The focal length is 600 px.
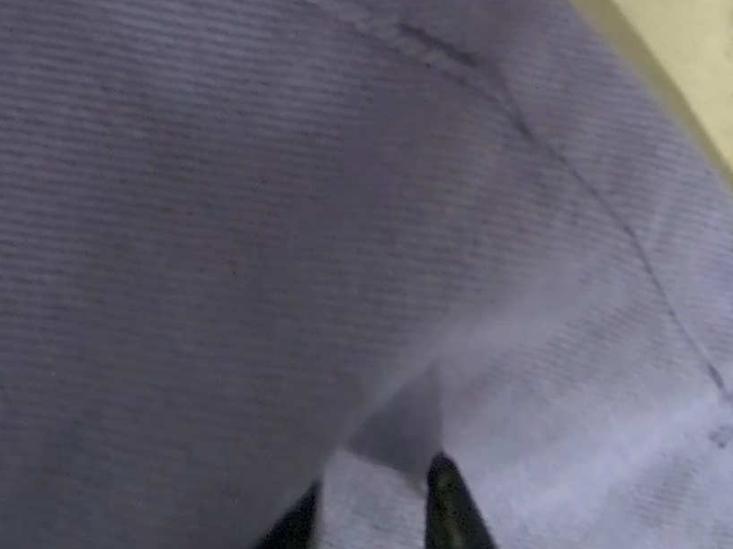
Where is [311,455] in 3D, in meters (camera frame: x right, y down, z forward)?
(-0.008, 0.023, 0.092)

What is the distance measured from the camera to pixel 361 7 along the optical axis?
0.082 meters

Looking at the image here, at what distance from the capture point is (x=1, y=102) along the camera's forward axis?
0.073 meters

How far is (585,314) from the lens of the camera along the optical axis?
10.4cm

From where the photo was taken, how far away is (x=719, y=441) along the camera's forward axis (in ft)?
0.413

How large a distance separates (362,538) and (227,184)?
0.055m

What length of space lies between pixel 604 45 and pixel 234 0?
59 millimetres

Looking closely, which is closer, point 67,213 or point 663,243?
point 67,213

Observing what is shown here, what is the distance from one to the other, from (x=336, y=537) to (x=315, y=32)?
0.070m

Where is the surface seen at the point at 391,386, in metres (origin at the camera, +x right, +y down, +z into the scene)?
(0.004, 0.015, 0.095)

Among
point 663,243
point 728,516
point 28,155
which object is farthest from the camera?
point 728,516

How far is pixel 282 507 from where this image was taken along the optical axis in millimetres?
92

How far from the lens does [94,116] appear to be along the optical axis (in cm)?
7.6

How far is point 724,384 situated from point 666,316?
2.3cm

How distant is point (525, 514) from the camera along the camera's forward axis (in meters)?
0.114

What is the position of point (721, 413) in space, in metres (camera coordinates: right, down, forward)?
(0.069, 0.024, 0.124)

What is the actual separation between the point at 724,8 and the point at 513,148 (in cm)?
5.0

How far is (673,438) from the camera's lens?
0.395 ft

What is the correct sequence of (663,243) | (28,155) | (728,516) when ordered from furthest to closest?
(728,516) → (663,243) → (28,155)

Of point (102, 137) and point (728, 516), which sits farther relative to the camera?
point (728, 516)

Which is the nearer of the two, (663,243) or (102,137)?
(102,137)

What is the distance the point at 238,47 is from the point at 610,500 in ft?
0.329

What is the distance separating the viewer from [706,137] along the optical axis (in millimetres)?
109
